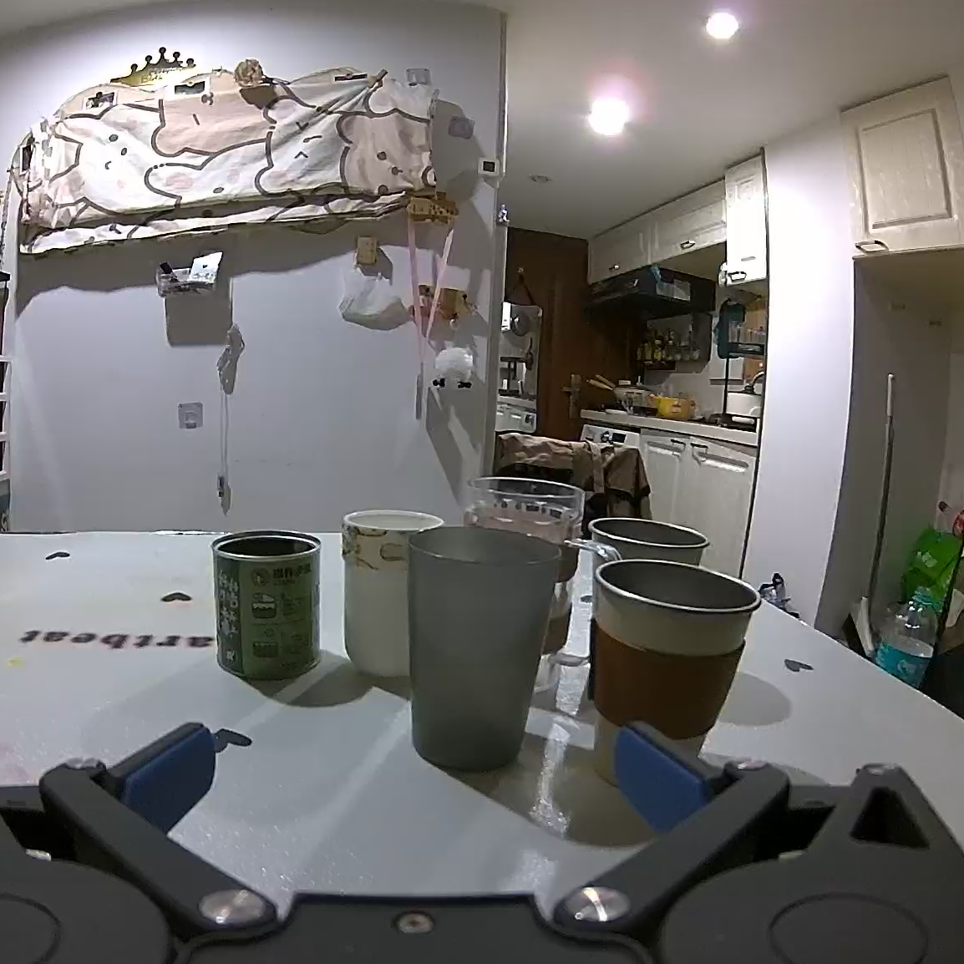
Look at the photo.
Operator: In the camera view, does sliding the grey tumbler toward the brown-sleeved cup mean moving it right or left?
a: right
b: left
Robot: a
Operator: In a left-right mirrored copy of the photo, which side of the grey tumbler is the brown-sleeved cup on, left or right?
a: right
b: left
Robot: b
